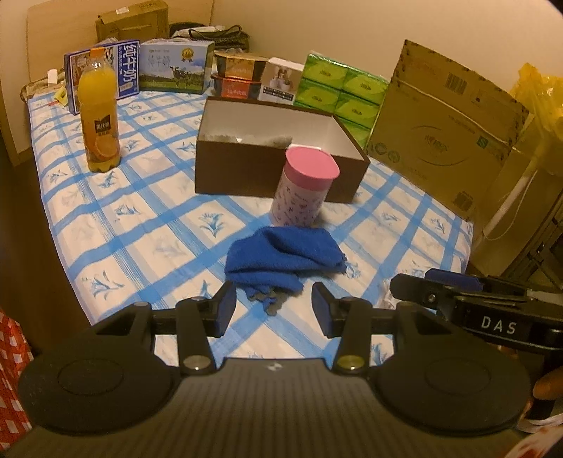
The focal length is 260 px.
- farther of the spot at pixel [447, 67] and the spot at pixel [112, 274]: spot at pixel [447, 67]
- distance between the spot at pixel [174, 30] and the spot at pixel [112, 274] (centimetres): 166.0
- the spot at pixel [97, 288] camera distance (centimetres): 31.0
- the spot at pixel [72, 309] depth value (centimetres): 72.6
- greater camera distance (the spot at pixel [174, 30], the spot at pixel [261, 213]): spot at pixel [174, 30]
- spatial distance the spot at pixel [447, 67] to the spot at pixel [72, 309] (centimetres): 143.1
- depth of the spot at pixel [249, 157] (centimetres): 45.3
